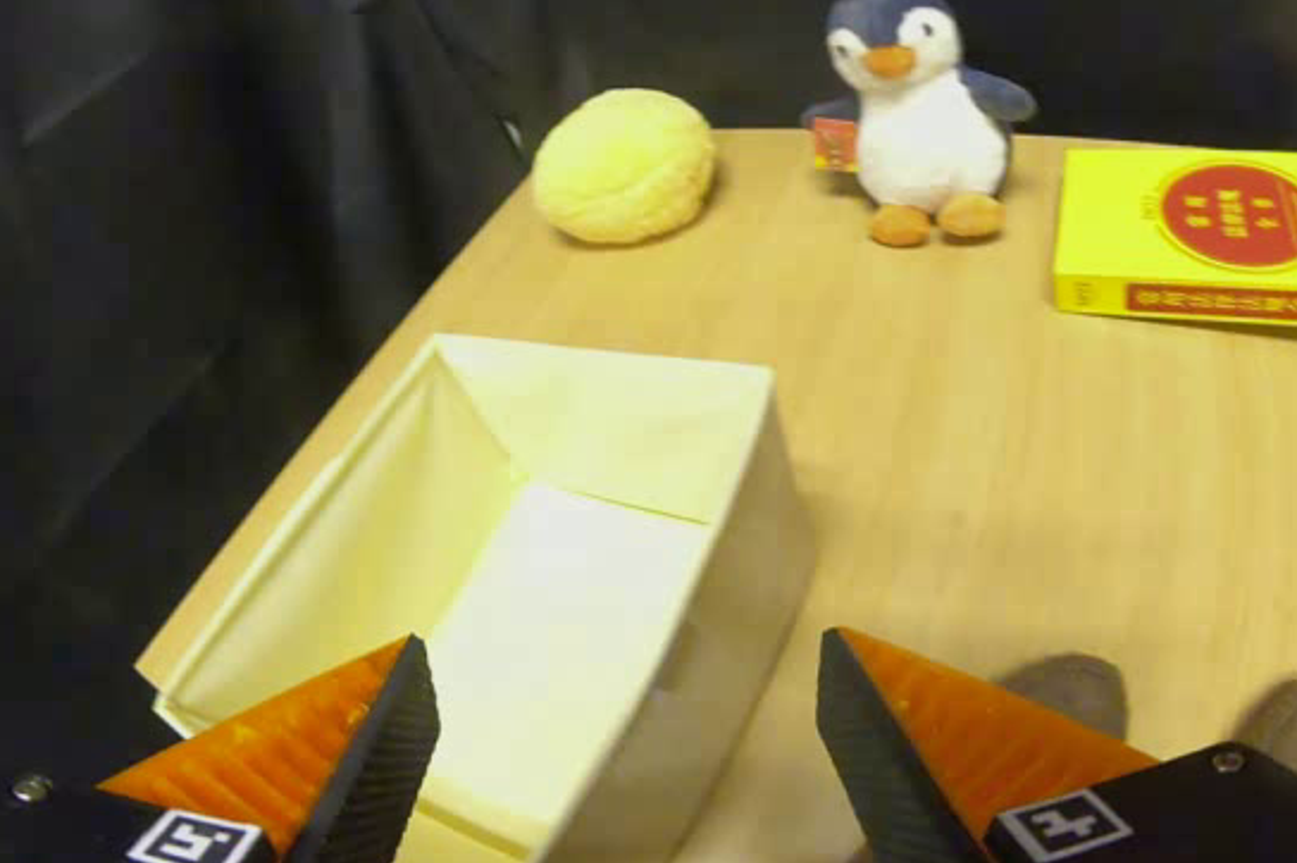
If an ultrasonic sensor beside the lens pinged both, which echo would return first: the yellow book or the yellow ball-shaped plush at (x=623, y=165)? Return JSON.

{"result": "the yellow book"}

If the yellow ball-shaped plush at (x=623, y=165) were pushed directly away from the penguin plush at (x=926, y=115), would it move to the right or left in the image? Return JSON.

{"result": "left"}

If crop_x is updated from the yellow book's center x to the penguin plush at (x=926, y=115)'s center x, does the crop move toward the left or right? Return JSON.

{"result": "left"}

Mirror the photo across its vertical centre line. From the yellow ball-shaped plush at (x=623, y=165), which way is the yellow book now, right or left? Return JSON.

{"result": "left"}

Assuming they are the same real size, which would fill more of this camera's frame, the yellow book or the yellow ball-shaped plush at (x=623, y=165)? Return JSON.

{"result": "the yellow book"}

